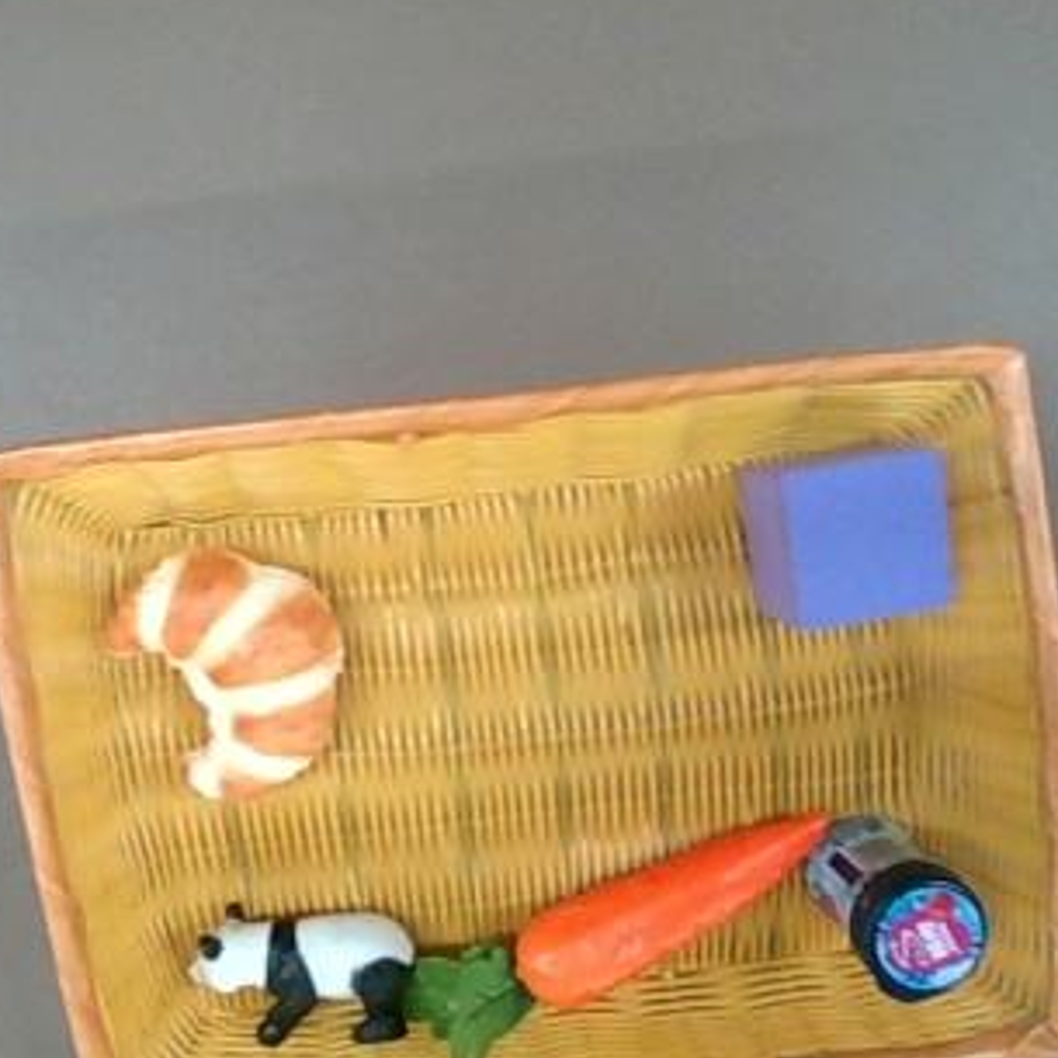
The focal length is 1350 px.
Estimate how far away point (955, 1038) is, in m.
0.538
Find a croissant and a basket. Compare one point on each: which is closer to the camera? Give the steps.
Croissant: pixel (251, 633), depth ~ 51.2 cm
Basket: pixel (574, 702), depth ~ 57.0 cm
Comparison: 51.2 < 57.0
Answer: croissant
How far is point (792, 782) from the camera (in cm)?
57.5
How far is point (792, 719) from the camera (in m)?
0.572
